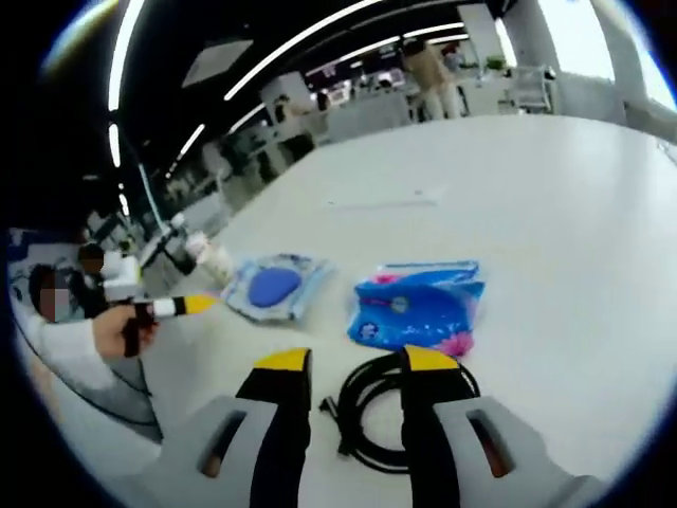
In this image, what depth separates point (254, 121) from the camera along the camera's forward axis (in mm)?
3867

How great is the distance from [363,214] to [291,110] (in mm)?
3215

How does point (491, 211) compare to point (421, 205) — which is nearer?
point (491, 211)

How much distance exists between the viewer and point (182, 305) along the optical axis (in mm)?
253

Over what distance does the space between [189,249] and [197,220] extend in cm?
179.1

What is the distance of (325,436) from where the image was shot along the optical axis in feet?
0.493

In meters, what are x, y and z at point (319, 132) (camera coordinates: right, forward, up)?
(-0.421, 2.801, 1.591)

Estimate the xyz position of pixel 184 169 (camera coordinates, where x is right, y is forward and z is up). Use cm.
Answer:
(-356.5, 363.4, 167.5)

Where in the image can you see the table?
(549, 211)

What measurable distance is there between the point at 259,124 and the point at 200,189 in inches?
74.96

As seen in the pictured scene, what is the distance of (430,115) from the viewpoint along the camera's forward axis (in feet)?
7.278

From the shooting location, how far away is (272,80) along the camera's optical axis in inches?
132.70

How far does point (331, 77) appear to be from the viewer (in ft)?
9.193

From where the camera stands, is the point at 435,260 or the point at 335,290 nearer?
the point at 435,260

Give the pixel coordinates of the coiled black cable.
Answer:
(370, 413)

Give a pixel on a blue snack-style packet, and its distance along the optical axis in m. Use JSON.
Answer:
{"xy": [419, 306], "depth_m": 0.208}

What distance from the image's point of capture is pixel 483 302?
19.4 centimetres

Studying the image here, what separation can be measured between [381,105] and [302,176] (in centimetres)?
53.3

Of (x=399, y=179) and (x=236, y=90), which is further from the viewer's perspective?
(x=236, y=90)

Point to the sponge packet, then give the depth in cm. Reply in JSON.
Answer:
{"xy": [273, 286], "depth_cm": 33.1}

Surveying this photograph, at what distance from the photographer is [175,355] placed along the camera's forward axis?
1.024ft
